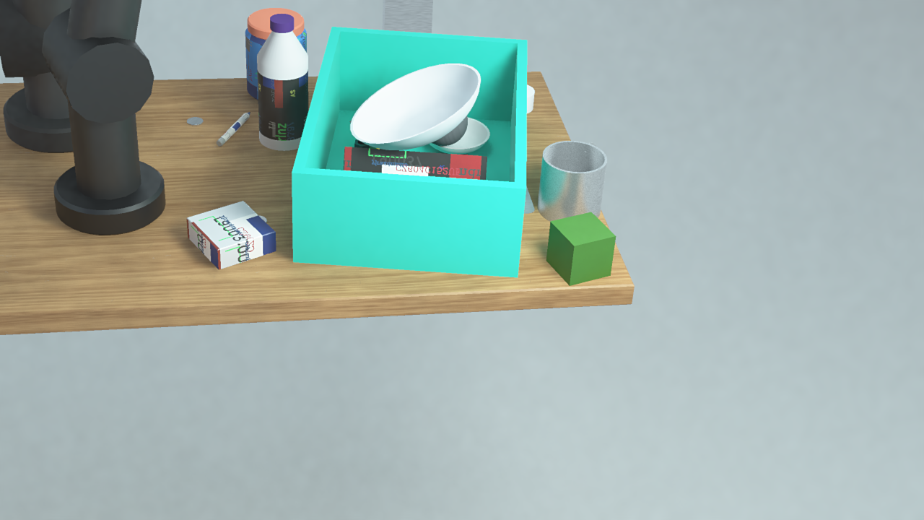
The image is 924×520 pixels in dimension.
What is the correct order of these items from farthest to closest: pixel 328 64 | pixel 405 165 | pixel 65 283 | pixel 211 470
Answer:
pixel 211 470
pixel 328 64
pixel 405 165
pixel 65 283

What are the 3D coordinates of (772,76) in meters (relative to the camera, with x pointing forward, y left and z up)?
(4.119, -0.897, 0.528)

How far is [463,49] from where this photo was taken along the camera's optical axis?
1.891 metres

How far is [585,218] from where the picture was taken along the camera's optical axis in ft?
5.435

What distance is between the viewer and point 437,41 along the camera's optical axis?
6.187ft

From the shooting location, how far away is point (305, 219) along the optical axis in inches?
63.51

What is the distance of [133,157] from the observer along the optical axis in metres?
1.666

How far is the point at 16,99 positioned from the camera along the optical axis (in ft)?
6.095

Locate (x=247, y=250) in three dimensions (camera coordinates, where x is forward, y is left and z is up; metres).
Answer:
(1.636, 0.246, 0.011)

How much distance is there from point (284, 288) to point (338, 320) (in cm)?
144.4

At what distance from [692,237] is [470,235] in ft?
6.081

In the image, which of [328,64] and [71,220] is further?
[328,64]

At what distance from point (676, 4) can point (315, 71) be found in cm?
123.5

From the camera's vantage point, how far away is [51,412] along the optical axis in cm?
275.0

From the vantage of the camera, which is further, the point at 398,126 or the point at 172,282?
the point at 398,126

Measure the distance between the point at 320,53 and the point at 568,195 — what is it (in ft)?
8.123

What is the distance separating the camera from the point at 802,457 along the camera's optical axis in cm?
276.1
